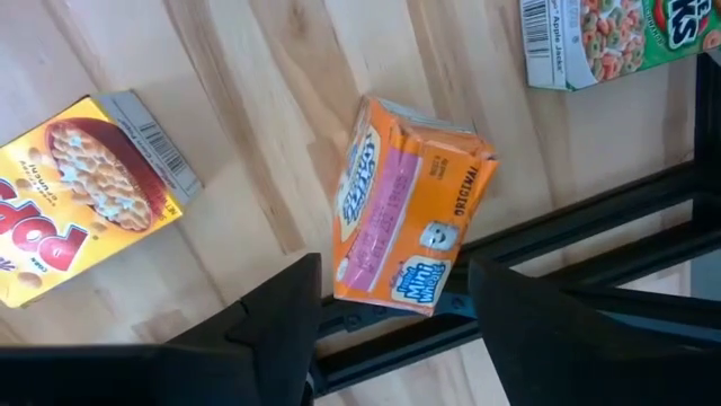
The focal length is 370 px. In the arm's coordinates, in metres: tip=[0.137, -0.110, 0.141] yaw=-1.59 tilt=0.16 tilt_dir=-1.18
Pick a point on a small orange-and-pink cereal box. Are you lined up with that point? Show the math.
Small orange-and-pink cereal box: at (411, 203)
Spot straight below the gripper: (384, 245)
Error right in the image ≈ 0.010 m
Error up in the image ≈ 0.015 m
Image right, in the arm's axes = (cos(yaw), sin(yaw)) = (cos(-1.59), sin(-1.59)) = (-0.019, -1.000)
Image up, in the arm's axes = (-sin(yaw), cos(yaw)) = (1.000, -0.019)
Move = error right × image right + error up × image up = 0.010 × (-0.019, -1.000) + 0.015 × (1.000, -0.019) = (0.015, -0.010) m
Target = tip + move = (0.137, -0.110) + (0.015, -0.010) = (0.152, -0.120) m
Distance to move = √(0.015² + (-0.010)²) = 0.018 m
Lined up (within 0.02 m)? 0.018 < 0.02, so yes
